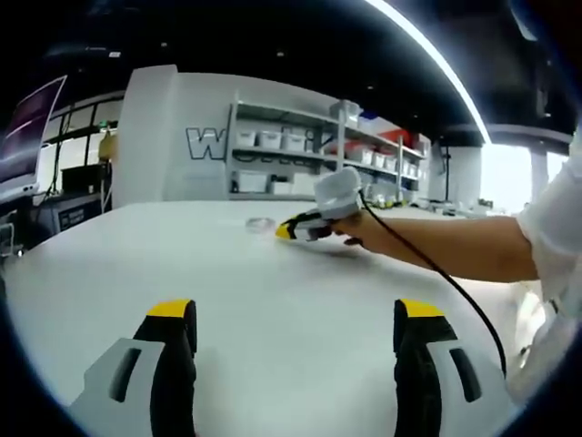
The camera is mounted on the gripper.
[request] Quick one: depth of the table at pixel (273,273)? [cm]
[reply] 25.1cm.
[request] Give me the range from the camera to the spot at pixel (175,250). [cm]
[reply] 28.6cm.
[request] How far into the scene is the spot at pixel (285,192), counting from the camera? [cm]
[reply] 267.1cm.
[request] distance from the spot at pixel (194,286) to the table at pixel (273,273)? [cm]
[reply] 10.6cm.
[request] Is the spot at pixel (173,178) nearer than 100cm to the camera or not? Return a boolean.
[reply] False
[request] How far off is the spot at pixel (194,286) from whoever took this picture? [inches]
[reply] 7.6in.
